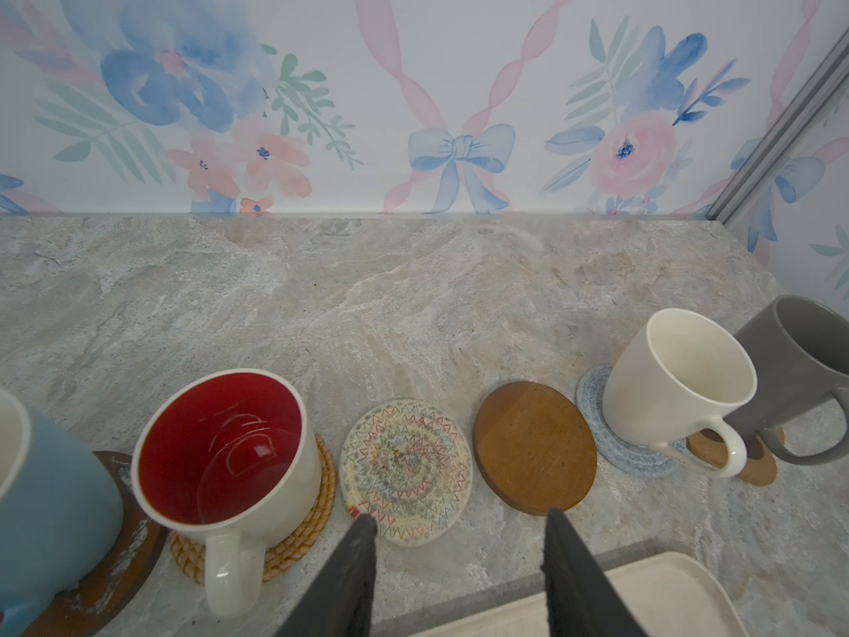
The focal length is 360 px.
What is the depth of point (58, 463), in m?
0.17
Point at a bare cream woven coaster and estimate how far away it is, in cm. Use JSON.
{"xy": [408, 471], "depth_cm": 28.1}
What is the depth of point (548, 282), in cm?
45.1
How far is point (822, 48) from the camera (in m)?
0.48
